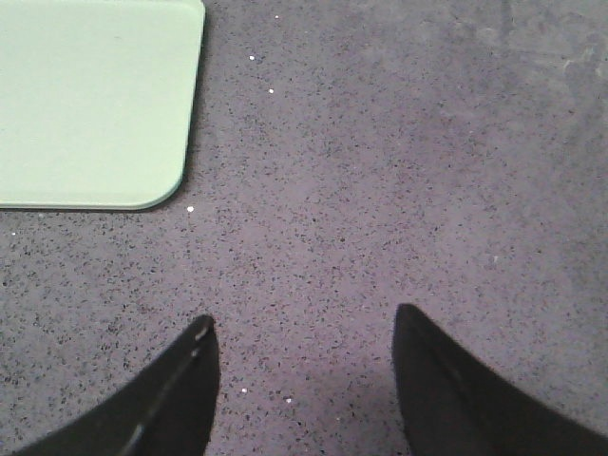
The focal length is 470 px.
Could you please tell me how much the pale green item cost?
I'm sorry, but I can't tell its price from the photo.
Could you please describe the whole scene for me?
The view looks down on a speckled, greyish-purple surface that is mostly bare. A flat, pale green item with rounded corners is partly in view at the upper left. Two dark, blurry gripper fingers reach in from the bottom edge.
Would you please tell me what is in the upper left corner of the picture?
It is a flat, pale green, tray-like item with a rounded corner.
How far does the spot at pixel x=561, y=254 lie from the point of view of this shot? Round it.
Somewhere near 35 centimetres.
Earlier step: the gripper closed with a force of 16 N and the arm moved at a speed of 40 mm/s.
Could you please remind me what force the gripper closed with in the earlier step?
The gripper closed with a force of 16 N.
